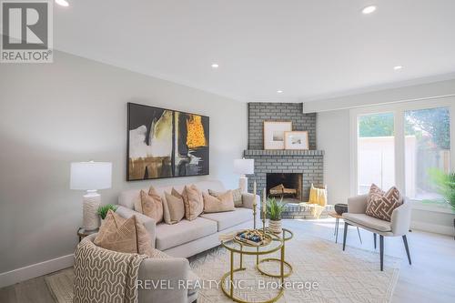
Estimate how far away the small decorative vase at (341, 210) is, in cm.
349.2
